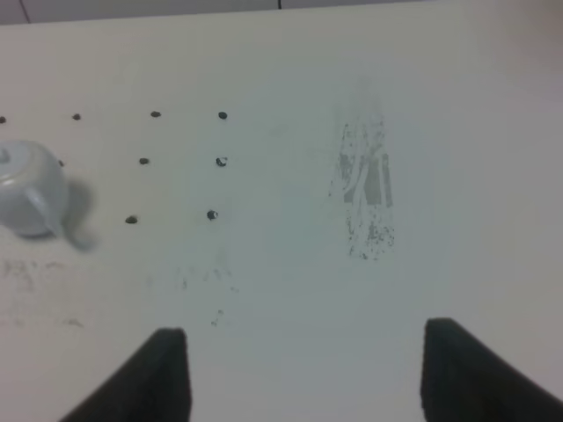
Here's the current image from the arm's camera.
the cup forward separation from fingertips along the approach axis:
30.4 cm
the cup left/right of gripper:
left
